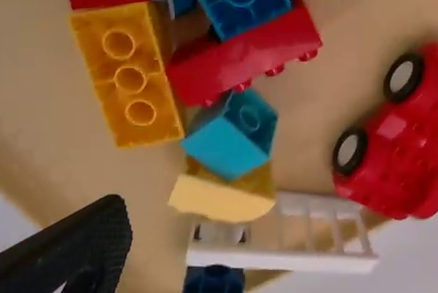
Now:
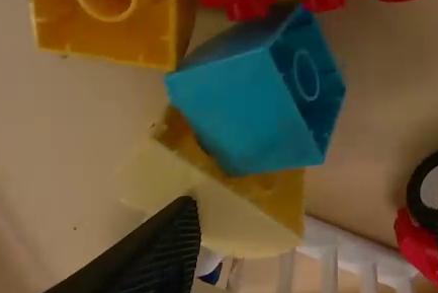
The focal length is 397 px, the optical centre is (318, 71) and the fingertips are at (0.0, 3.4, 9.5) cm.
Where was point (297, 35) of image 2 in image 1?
[238, 101]
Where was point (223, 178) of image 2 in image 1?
[224, 183]
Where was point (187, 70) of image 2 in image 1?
[190, 136]
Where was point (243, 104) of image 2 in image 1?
[224, 144]
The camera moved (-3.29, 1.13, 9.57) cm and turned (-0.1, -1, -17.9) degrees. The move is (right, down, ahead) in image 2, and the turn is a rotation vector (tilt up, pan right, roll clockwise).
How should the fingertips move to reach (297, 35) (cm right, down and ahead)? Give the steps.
Match in image 1: (238, 101)
Lens distortion: small
Without the rotation = (238, 101) rotated by (0.1, 1, 17.9) degrees = (240, 75)
Shift in x = 240 − 297 = -57 px
Pixels from centre = 240 − 318 = -78 px
Depth = (focal length × move right − pixels from centre × move ahead) ÷ shift = (397 × (-3.29) − (-78) × 9.57) ÷ (-57) = (-1306.13 − (-746.46)) ÷ (-57) = -559.67 ÷ (-57) = 9.8 cm
Right of the camera = (x − centre x) × depth ÷ focal length = (297 − 318) × 9.8 ÷ 397 = -0.5 cm
Down from the camera = (y − centre y) × depth ÷ focal length = (35 − 71) × 9.8 ÷ 397 = -0.9 cm
From the fingertips = (right, down, depth) − fingertips = (-0.5, -0.9, 9.8) − (0.0, 3.4, 9.5) = (-0.5, -4.3, 0.3) cm
Would closing now pinch that exact spot? no
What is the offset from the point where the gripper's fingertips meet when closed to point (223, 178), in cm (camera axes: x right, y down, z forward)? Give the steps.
Match in image 1: (224, 183)
Lens distortion: small
Without the rotation = (224, 183) rotated by (0.1, 1, 17.9) degrees = (202, 149)
Shift in y = 149 − 178 = -29 px
Pixels from centre = 149 − 71 = 78 px
Depth = (focal length × move down − pixels from centre × move ahead) ÷ shift = (397 × 1.13 − 78 × 9.57) ÷ (-29) = (448.61 − 746.46) ÷ (-29) = -297.85 ÷ (-29) = 10.3 cm
Right of the camera = (x − centre x) × depth ÷ focal length = (223 − 318) × 10.3 ÷ 397 = -2.5 cm
Down from the camera = (y − centre y) × depth ÷ focal length = (178 − 71) × 10.3 ÷ 397 = 2.8 cm
From the fingertips = (right, down, depth) − fingertips = (-2.5, 2.8, 10.3) − (0.0, 3.4, 9.5) = (-2.5, -0.6, 0.8) cm
Would closing now pinch that exact spot? maybe
